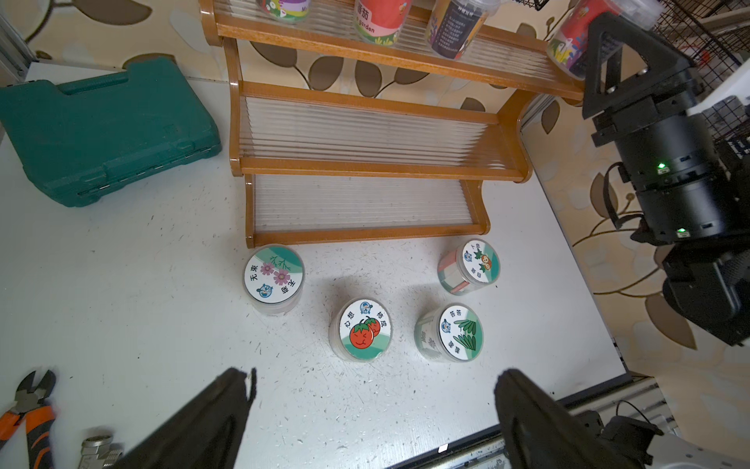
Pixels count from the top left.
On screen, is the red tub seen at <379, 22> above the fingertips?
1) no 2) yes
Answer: 2
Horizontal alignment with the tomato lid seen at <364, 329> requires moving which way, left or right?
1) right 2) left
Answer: 2
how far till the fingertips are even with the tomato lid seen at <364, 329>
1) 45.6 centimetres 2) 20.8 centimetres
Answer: 2
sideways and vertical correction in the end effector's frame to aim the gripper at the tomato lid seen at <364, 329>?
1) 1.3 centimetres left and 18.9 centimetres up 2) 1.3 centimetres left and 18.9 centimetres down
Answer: 2
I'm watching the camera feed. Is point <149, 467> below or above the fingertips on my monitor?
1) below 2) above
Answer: 1
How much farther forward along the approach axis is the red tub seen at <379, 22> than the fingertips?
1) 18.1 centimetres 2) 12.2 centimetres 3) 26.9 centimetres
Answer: 3
